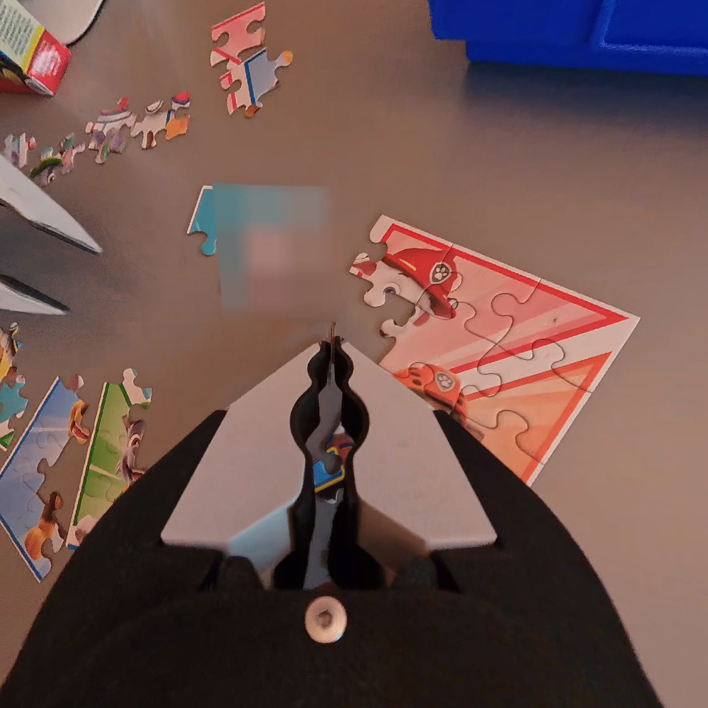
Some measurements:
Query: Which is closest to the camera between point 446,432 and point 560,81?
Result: point 446,432
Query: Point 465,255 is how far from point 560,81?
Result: about 0.089 m
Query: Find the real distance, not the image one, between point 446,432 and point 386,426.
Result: about 0.015 m
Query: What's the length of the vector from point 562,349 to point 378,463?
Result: about 0.107 m
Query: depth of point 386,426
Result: about 0.089 m
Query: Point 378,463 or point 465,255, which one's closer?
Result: point 378,463
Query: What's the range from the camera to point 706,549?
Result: about 0.121 m
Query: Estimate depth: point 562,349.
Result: about 0.147 m
